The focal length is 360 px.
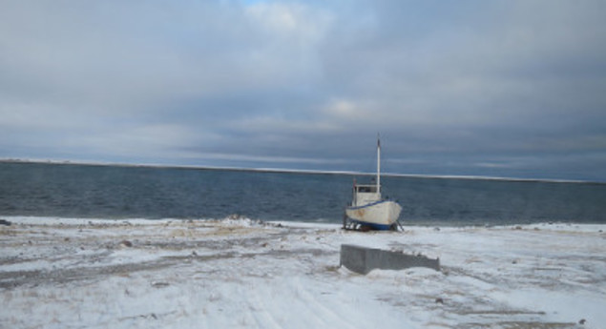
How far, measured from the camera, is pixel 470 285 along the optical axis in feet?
30.1

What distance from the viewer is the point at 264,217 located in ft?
138

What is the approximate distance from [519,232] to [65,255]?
2706 centimetres

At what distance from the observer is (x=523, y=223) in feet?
146

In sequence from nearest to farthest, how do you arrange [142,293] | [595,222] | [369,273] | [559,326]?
[559,326] → [142,293] → [369,273] → [595,222]

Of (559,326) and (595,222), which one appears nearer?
(559,326)

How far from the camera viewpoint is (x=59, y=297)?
24.1 ft

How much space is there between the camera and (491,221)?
152 ft

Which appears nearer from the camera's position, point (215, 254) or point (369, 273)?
point (369, 273)

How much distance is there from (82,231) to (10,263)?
31.1 ft

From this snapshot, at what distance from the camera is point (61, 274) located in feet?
31.6

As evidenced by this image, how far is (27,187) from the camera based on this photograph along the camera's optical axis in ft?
220

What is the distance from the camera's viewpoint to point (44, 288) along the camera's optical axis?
8.03m

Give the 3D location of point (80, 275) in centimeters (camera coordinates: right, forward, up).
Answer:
(-585, 948, -291)

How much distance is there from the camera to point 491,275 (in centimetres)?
1063

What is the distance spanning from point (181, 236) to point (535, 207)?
3073 inches

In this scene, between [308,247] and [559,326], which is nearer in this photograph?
[559,326]

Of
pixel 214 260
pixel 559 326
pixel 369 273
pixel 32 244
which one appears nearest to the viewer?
pixel 559 326

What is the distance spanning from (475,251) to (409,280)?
7.95 metres

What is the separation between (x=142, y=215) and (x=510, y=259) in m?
36.2

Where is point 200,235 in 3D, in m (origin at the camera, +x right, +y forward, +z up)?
(-5.59, 19.73, -3.87)

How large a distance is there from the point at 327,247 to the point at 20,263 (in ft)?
35.4

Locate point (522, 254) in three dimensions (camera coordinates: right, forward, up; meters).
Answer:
(9.19, 15.09, -3.76)
